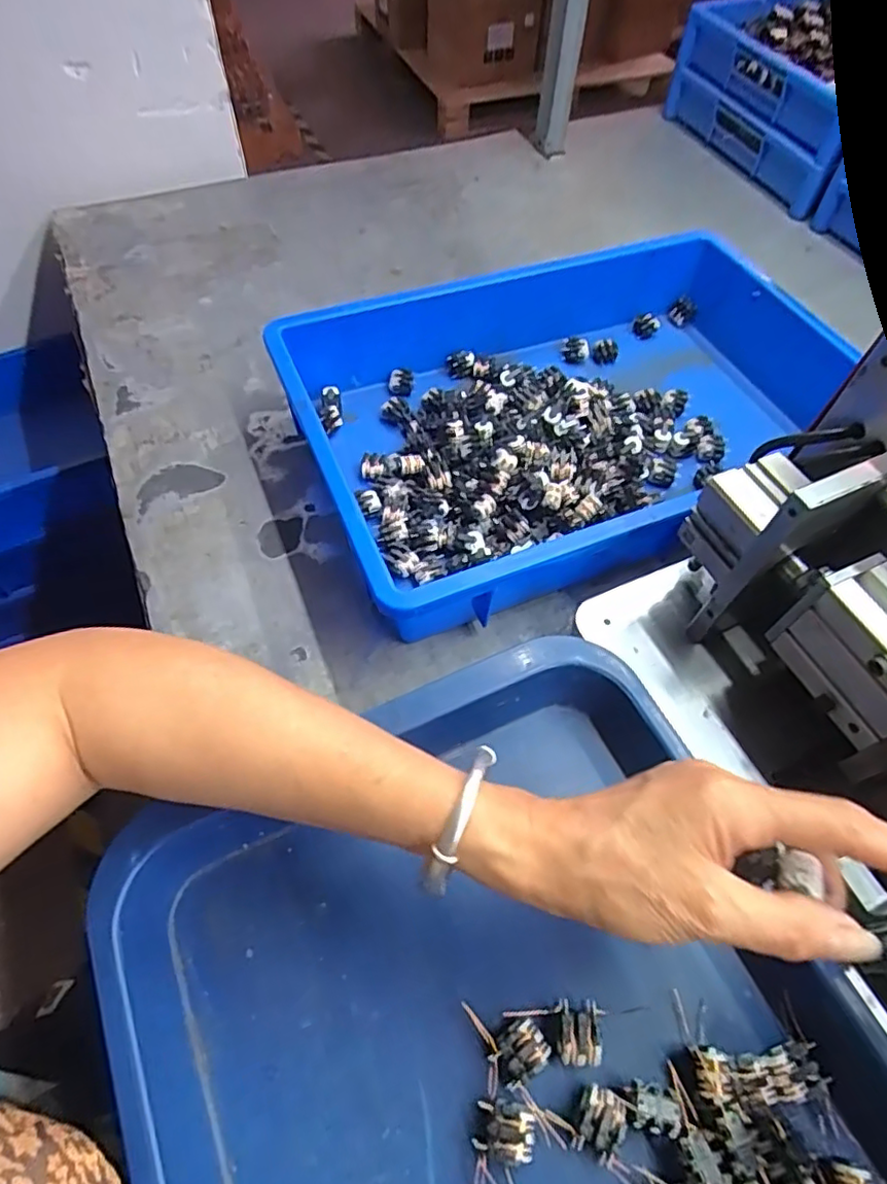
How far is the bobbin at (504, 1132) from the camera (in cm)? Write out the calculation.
Edges: (504, 1096), (504, 1167)
True size ~ 3.0 cm
Size in the image = 1167 - 1096 = 71 px
Focal length ~ 630 px
Depth = focal length * true size / size in the image = 630 * 3.0 / 71 = 26.6 cm
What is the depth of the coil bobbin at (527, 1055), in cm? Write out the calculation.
Edges: (523, 1016), (523, 1083)
True size ~ 3.0 cm
Size in the image = 1083 - 1016 = 67 px
Depth = focal length * true size / size in the image = 630 * 3.0 / 67 = 28.2 cm
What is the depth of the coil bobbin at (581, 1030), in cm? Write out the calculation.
Edges: (586, 1001), (586, 1068)
True size ~ 3.0 cm
Size in the image = 1068 - 1001 = 67 px
Depth = focal length * true size / size in the image = 630 * 3.0 / 67 = 28.2 cm
